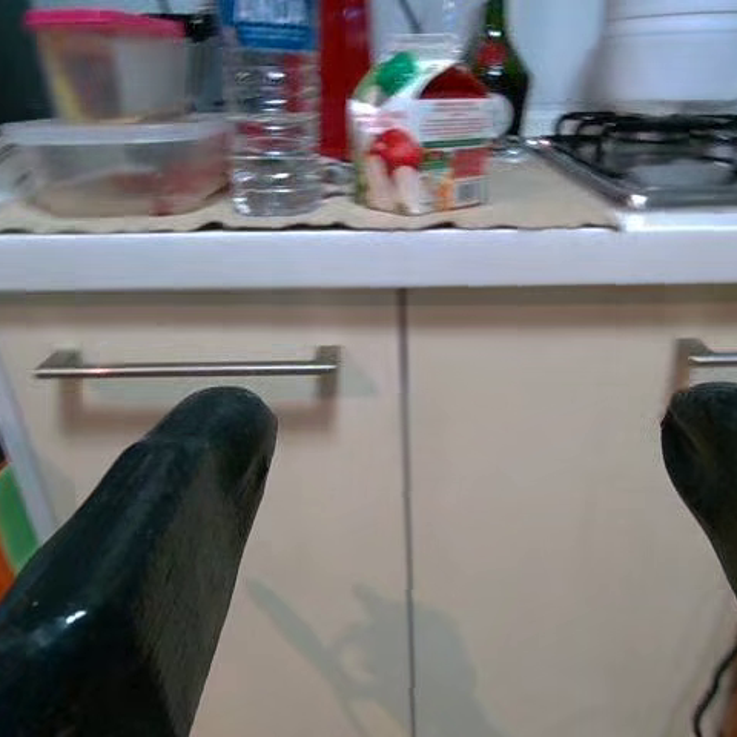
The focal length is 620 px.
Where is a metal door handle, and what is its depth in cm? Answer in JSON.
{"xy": [66, 364], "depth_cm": 42.1}
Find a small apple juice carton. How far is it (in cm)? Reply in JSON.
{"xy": [421, 114], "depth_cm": 38.5}
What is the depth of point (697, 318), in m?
0.42
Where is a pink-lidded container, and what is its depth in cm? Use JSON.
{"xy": [114, 65], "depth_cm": 39.2}
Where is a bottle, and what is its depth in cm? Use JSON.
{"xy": [271, 69], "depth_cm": 38.2}
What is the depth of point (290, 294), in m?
0.41
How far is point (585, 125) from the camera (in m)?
0.68
